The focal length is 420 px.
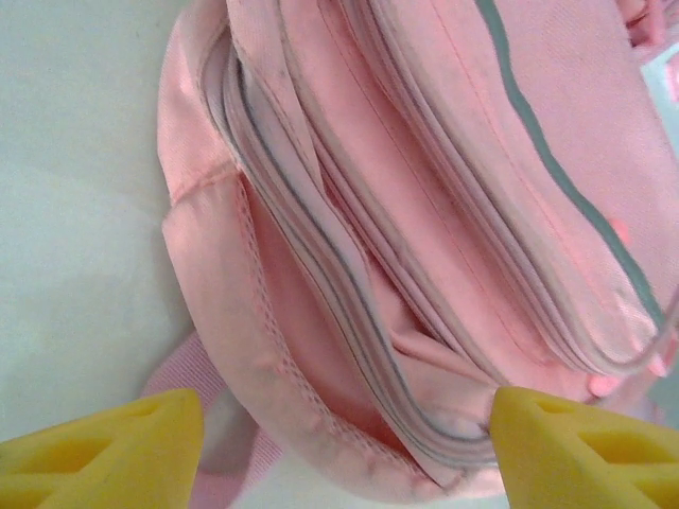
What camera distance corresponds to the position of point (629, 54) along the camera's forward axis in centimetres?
20.5

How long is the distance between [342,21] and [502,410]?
12.2 cm

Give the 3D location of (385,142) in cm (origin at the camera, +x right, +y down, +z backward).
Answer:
(1.5, -3.7, -13.7)

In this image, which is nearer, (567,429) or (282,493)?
(567,429)

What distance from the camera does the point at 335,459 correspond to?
138mm

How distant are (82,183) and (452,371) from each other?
0.146 meters

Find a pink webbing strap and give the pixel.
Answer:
[218,490]

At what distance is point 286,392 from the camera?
132 millimetres

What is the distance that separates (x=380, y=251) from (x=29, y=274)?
0.384 ft

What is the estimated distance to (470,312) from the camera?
145 mm

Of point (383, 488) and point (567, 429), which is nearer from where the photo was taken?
point (567, 429)

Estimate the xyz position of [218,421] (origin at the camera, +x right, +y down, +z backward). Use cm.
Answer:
(-4.8, 6.5, -16.2)

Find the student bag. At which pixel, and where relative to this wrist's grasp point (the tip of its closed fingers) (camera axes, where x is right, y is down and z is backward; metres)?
[424,212], offset (0.027, -0.049, -0.048)

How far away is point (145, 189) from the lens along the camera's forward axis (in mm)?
158

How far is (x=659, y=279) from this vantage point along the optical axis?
197 millimetres

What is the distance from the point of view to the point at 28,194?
0.458 ft

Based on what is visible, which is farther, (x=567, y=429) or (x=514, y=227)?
(x=514, y=227)

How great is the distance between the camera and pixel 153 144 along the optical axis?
16.1 cm

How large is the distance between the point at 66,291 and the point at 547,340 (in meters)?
0.173
